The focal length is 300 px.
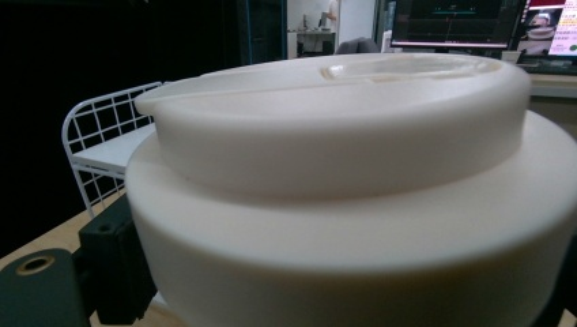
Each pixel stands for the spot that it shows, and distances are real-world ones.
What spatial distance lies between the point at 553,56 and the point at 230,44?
5.421ft

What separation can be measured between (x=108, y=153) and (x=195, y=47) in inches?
46.32

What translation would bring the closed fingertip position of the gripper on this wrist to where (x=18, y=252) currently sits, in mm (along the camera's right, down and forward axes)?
(-446, 139, 365)

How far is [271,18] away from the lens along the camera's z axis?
1.72m

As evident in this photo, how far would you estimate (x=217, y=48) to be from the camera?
4.478 ft

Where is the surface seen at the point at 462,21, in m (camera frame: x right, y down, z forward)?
(0.967, -0.788, 1.630)

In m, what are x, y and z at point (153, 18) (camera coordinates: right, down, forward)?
(-0.580, -0.622, 1.264)

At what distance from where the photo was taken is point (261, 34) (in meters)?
1.64

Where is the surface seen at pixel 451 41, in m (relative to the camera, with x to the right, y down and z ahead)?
(0.935, -0.697, 1.684)

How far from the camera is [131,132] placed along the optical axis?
38.4 cm

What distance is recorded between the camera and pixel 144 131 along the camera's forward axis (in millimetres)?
388

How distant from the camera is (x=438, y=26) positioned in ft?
5.51

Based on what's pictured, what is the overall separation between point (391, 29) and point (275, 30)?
2.293ft

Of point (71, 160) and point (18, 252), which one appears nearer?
point (71, 160)

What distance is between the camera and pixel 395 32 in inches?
69.65

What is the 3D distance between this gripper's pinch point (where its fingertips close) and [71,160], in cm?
32.3

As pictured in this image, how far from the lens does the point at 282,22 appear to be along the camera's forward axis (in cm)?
186.9

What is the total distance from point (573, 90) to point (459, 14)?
699 mm

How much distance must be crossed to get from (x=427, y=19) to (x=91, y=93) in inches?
69.31

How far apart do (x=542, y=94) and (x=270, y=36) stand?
137.1cm

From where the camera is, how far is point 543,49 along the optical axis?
1538 mm
